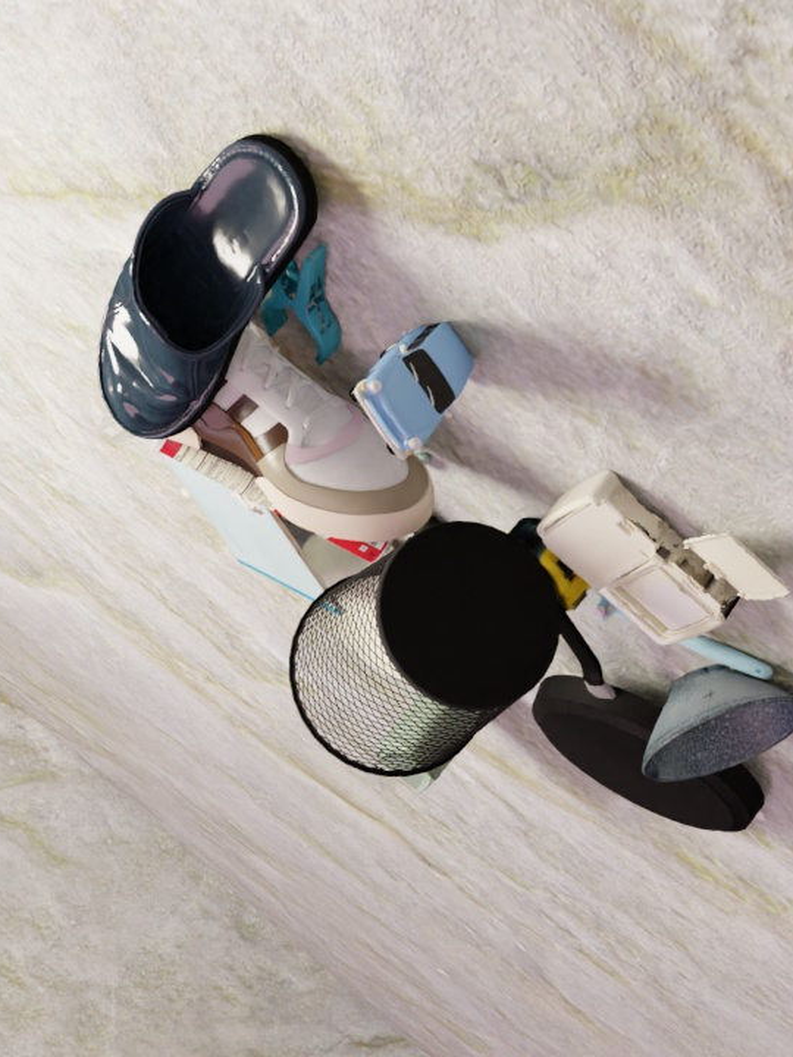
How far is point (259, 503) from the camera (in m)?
1.125
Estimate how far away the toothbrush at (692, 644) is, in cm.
106.9
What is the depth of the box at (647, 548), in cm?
96.8
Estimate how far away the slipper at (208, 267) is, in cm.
95.3
